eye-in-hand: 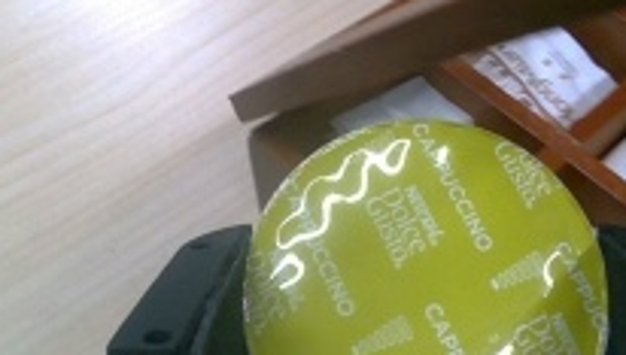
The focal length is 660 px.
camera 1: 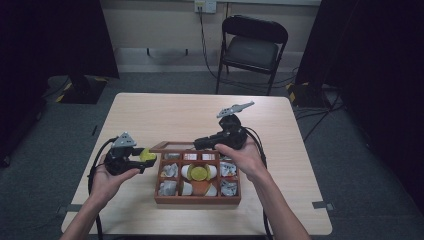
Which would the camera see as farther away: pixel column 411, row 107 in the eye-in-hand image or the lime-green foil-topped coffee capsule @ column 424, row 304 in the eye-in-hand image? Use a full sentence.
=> From the camera's viewpoint, the farther of pixel column 411, row 107 in the eye-in-hand image and the lime-green foil-topped coffee capsule @ column 424, row 304 in the eye-in-hand image is pixel column 411, row 107 in the eye-in-hand image.
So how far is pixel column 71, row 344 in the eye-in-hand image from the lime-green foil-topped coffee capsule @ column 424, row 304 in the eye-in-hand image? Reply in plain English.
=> Straight-line distance, pixel column 71, row 344 in the eye-in-hand image to the lime-green foil-topped coffee capsule @ column 424, row 304 in the eye-in-hand image: 16.2 cm.
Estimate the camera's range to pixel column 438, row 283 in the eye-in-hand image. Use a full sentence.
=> Relative to the camera, pixel column 438, row 283 in the eye-in-hand image sits at a depth of 8.6 cm.
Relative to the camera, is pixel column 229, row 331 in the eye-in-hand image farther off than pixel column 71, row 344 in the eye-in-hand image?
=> Nope.
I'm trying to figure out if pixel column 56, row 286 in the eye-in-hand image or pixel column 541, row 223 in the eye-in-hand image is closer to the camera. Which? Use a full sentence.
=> Out of pixel column 56, row 286 in the eye-in-hand image and pixel column 541, row 223 in the eye-in-hand image, closest to the camera is pixel column 541, row 223 in the eye-in-hand image.
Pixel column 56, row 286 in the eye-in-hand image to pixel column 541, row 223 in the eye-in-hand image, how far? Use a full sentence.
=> The distance of pixel column 56, row 286 in the eye-in-hand image from pixel column 541, row 223 in the eye-in-hand image is about 18.4 cm.
